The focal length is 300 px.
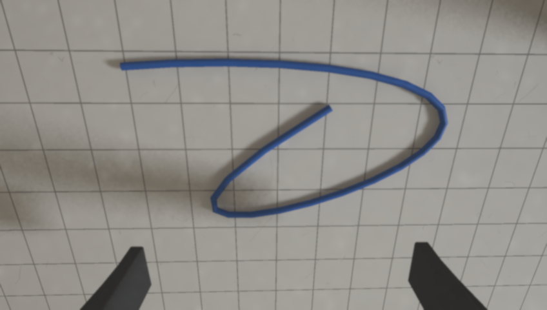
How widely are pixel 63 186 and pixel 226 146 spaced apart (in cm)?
7.9

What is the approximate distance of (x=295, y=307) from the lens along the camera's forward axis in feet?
0.56

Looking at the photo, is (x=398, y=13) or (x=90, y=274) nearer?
(x=398, y=13)

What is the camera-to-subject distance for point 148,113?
0.423ft

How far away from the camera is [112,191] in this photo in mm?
142

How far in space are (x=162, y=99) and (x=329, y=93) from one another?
2.81 inches

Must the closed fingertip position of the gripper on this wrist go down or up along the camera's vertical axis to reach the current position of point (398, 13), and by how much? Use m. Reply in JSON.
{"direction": "up", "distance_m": 0.101}

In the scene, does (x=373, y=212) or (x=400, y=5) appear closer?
(x=400, y=5)

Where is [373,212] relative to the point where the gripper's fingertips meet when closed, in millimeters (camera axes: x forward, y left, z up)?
(27, -48, 16)

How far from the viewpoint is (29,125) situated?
0.423 feet

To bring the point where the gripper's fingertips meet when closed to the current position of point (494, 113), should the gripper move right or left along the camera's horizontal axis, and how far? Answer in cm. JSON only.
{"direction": "right", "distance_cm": 9.7}

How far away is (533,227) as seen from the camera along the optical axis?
0.16 m

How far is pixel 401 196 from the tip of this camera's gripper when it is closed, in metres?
0.07

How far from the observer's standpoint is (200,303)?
0.17 m

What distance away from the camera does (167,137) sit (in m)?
0.13

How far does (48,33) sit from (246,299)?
157 millimetres

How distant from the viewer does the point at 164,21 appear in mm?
116

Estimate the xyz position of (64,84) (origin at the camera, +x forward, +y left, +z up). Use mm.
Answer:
(123, 86, 29)

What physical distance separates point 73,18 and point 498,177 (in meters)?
0.20

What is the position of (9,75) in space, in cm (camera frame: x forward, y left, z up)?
(12.1, 10.7, 3.2)

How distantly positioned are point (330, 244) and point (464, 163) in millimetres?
76

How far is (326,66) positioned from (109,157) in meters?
0.10

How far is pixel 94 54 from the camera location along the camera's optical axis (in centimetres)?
12.0

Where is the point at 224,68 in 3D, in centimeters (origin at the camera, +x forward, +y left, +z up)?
(12.3, 2.0, 3.6)
